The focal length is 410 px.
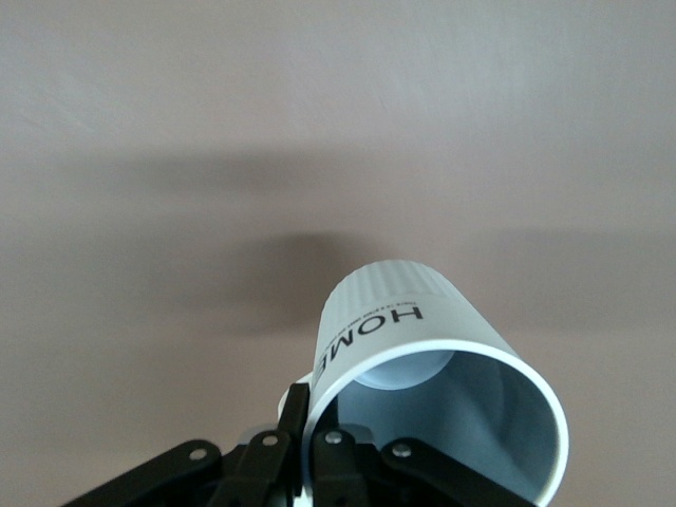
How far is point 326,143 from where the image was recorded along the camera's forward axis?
299mm

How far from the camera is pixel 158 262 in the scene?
1.104 ft

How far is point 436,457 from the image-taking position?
4.17 inches

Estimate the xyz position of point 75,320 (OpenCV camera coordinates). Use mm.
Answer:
(-234, 58, 358)

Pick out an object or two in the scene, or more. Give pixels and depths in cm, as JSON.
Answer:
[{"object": "cup", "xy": [407, 317], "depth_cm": 13.3}]

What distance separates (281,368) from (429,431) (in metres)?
0.202

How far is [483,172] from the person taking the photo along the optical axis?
303mm

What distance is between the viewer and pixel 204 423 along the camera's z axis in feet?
1.284

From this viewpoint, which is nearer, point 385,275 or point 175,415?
point 385,275

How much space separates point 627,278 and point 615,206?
0.063 metres

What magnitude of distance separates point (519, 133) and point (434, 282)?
0.590 ft

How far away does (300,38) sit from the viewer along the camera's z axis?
0.907 feet

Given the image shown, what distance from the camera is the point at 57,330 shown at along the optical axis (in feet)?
1.186

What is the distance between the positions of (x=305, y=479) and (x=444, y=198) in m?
0.232

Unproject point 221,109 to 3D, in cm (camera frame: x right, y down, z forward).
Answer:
(-8.6, -10.5, 29.4)

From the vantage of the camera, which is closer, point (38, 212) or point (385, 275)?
point (385, 275)

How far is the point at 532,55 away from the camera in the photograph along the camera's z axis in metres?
0.275

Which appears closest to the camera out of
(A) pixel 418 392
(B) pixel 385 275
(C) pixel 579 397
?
(B) pixel 385 275
